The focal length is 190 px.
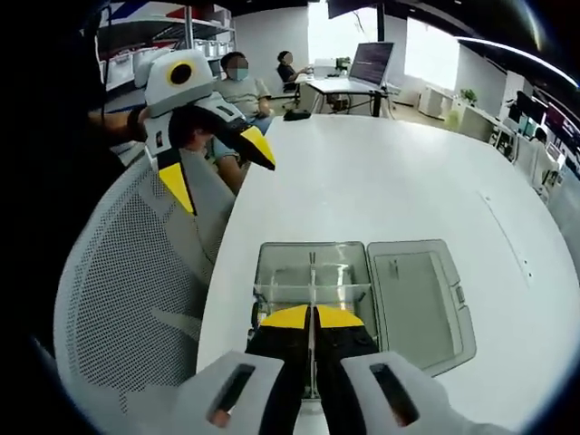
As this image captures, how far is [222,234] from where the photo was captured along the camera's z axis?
1.022 feet

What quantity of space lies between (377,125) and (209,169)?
0.59m

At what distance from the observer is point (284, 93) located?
12.425 ft

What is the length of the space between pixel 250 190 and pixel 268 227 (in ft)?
0.35

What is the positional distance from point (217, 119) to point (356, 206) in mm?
250

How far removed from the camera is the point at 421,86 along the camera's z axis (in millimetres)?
3251

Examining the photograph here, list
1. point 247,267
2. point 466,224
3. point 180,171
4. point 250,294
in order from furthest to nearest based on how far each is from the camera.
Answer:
point 466,224, point 247,267, point 250,294, point 180,171

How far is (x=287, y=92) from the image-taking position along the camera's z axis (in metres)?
3.69

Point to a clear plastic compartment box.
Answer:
(313, 267)

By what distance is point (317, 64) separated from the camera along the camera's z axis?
2.04m

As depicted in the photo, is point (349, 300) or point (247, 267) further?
point (247, 267)

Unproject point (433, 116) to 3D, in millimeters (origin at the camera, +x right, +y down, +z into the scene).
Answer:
(3161, -2556, 3395)

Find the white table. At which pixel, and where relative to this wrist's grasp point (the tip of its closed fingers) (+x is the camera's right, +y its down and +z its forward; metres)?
(408, 181), offset (0.214, -0.140, 0.241)

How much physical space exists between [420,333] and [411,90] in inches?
211.30

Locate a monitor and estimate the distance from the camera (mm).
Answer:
(372, 62), 620 mm

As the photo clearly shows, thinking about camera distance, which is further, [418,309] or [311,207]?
[311,207]

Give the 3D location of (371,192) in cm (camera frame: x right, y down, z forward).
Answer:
(12.5, -5.3, 34.4)

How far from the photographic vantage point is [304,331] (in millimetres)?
79

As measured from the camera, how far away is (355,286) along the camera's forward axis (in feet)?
0.57

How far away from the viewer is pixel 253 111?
1237 millimetres
